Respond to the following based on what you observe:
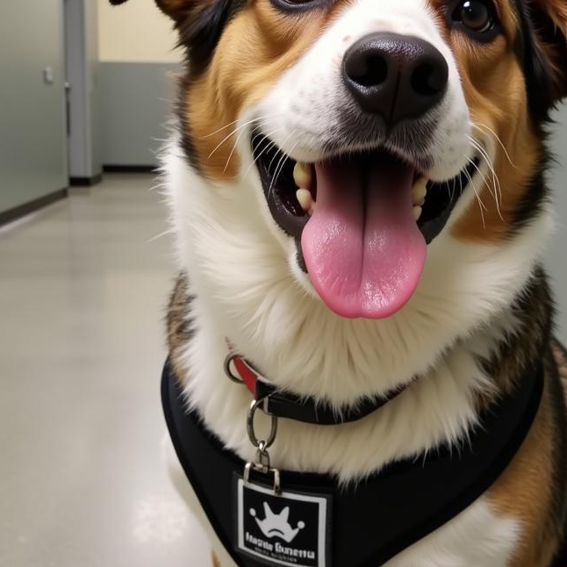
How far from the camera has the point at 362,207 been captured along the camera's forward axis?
968mm

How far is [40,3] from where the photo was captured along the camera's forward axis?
755 cm

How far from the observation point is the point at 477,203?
104 centimetres

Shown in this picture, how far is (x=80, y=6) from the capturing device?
940 centimetres

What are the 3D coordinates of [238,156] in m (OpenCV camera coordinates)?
(-0.06, -0.16, 1.03)

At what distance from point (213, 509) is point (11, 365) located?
2.10m

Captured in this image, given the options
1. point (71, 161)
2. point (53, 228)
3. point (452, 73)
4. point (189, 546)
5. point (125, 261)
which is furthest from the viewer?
point (71, 161)

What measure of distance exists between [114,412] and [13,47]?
202 inches

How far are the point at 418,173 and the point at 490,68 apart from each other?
236mm

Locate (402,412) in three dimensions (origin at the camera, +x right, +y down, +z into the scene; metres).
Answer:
(0.15, 0.16, 1.04)

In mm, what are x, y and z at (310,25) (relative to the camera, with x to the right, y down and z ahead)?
(34, -331, 1040)

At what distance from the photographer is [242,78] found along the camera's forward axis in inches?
41.7

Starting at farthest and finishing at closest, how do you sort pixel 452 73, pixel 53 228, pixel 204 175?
pixel 53 228, pixel 204 175, pixel 452 73

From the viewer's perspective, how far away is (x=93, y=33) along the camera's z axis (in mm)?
9944

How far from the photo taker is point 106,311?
12.4 feet

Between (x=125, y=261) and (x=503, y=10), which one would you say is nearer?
(x=503, y=10)

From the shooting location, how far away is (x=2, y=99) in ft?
21.4

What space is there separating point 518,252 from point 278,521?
0.47 m

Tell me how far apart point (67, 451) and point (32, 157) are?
555 centimetres

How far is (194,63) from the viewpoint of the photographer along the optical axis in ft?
3.88

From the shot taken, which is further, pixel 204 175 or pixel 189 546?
pixel 189 546

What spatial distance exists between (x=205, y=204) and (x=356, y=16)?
312 mm
